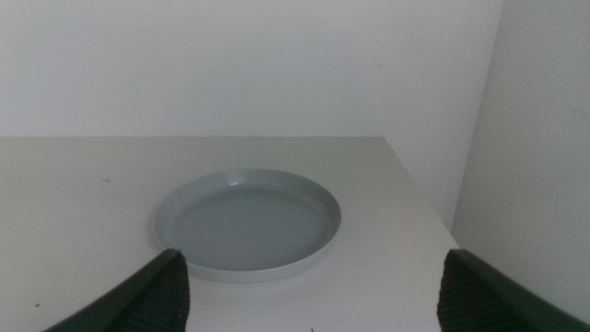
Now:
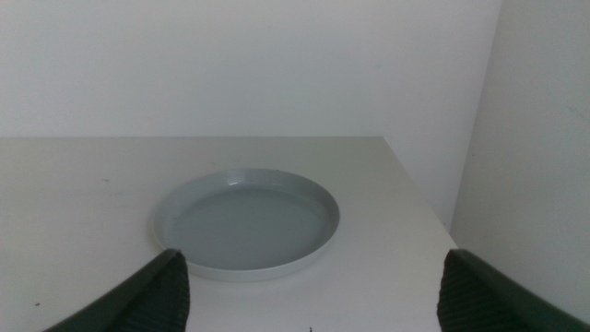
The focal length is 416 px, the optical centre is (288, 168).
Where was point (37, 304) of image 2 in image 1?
[37, 305]
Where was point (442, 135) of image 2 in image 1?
[443, 135]
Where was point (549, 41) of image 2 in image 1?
[551, 40]
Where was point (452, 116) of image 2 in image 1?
[453, 116]
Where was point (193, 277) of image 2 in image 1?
[193, 277]
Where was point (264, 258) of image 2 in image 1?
[265, 259]
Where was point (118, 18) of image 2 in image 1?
[119, 18]
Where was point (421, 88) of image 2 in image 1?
[422, 89]
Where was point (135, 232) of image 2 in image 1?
[135, 233]
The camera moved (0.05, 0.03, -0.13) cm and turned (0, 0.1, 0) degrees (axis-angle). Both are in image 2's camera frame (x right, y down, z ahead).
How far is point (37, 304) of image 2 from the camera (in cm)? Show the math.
In image 1: (37, 305)
Lens distortion: small
Corrected for the turn = (37, 305) rotated by (0, -0.1, 0) degrees = (36, 305)
Disparity in x = 36 - 37 = -1 px, too small to triangulate
Depth by eye ≈ 33.0 cm
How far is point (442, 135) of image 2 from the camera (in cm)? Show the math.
In image 1: (443, 135)
Lens distortion: small
Corrected for the turn = (443, 135) rotated by (0, -0.1, 0) degrees = (442, 135)
Disparity in x = 442 - 442 = 0 px, too small to triangulate
Depth by eye ≈ 66.6 cm
